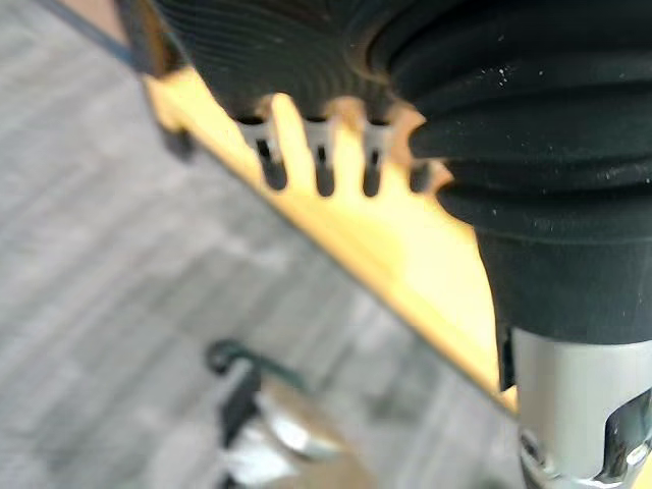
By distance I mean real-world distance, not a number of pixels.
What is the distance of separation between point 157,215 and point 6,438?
1.165ft

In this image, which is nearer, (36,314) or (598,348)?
(598,348)

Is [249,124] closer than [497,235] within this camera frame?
No

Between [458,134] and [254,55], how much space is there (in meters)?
0.059

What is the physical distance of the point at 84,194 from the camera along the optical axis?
0.492m

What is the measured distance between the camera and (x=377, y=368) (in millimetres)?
577

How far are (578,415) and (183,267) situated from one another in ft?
1.744

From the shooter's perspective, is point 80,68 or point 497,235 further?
point 80,68

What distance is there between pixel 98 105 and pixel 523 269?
2.272 ft

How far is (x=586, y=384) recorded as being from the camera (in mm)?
73

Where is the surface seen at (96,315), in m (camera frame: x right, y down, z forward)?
(-0.354, 0.088, 0.458)

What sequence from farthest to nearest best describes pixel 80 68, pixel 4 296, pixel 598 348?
1. pixel 80 68
2. pixel 4 296
3. pixel 598 348

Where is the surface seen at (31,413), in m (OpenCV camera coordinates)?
(-0.409, 0.211, 0.411)

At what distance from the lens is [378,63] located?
0.236 ft

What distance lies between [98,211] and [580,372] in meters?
0.611

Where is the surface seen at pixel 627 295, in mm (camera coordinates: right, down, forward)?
(56, 8, 60)

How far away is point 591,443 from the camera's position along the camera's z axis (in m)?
0.084

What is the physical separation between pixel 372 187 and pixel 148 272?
1.473 feet

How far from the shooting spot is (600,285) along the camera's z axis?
0.061 metres

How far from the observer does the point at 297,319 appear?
21.61 inches

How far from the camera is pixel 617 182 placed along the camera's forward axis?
0.052m

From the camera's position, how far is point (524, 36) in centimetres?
4.7

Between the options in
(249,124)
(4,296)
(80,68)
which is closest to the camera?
(249,124)
